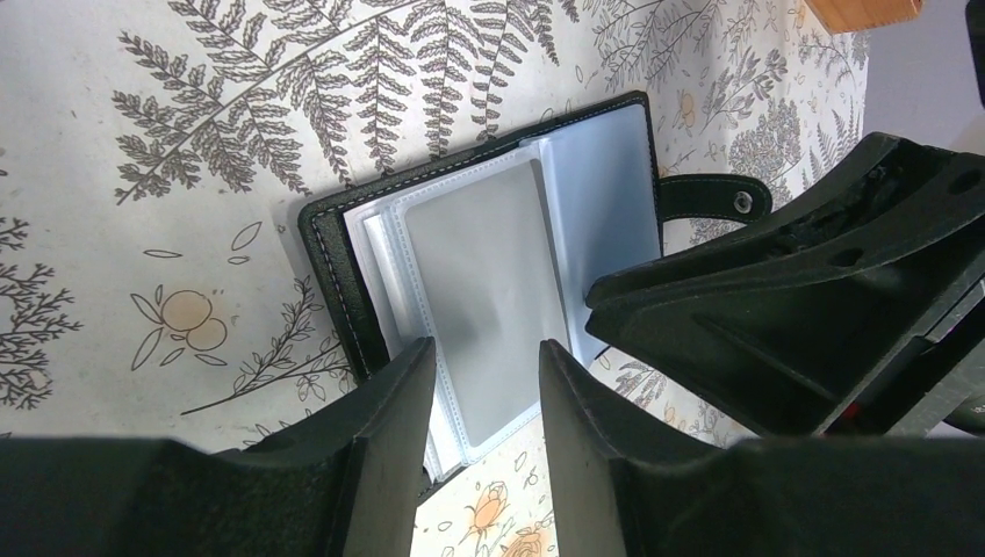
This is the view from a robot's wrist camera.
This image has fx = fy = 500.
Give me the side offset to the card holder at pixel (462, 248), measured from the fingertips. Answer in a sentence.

The sideways correction needed to align the end effector with the card holder at pixel (462, 248) is 0.3 inches left.

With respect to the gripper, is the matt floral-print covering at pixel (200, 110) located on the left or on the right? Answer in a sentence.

The lateral correction needed for the matt floral-print covering at pixel (200, 110) is to the left.

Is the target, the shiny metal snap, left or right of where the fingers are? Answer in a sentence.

Aligning the TCP with the shiny metal snap requires a shift to the right.

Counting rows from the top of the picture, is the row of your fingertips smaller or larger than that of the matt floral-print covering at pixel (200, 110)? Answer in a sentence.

The row number is larger for the fingertips.

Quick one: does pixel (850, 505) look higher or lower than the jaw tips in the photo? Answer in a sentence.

In the photo, pixel (850, 505) appears lower than the jaw tips.

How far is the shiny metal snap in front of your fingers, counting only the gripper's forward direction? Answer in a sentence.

Counting only the direction the gripper points, the shiny metal snap is ahead of the jaw tips by 3.3 inches.

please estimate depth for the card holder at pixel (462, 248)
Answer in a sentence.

The distance between the lens and the card holder at pixel (462, 248) is 6.1 inches.

